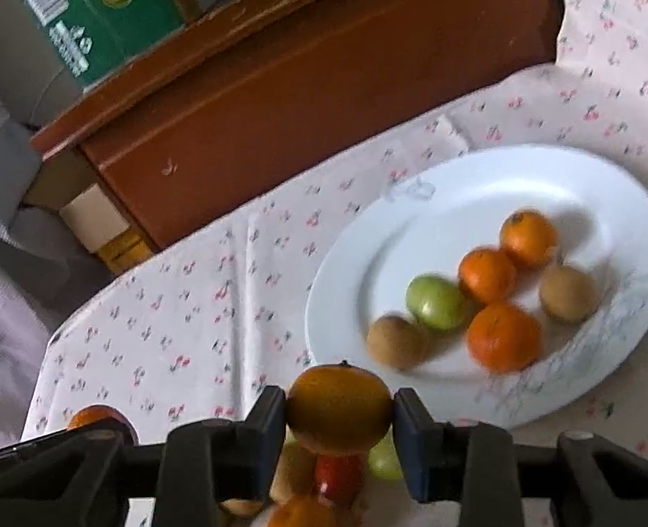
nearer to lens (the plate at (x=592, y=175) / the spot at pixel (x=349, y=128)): the plate at (x=592, y=175)
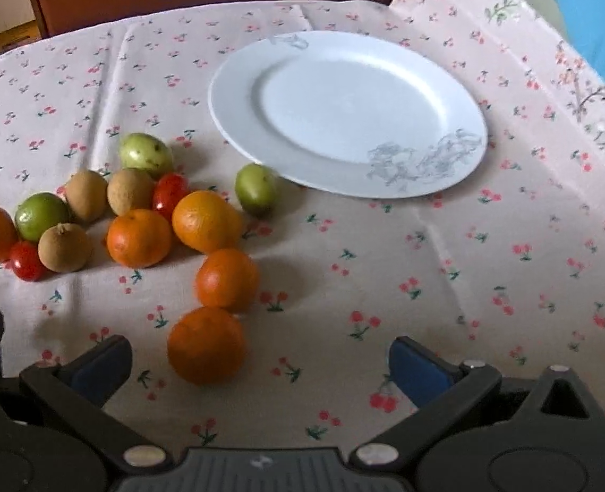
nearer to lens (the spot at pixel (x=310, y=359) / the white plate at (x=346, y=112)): the spot at pixel (x=310, y=359)
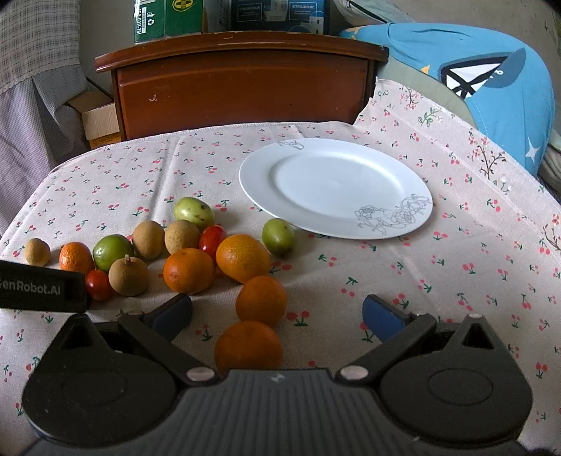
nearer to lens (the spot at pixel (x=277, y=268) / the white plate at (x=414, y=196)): the spot at pixel (x=277, y=268)
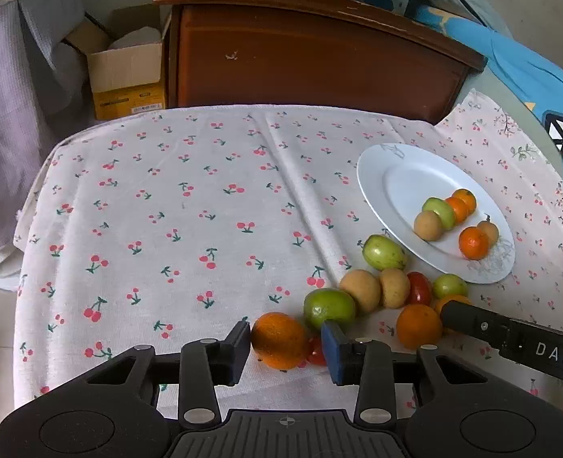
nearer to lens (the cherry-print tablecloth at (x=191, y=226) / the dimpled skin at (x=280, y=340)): the dimpled skin
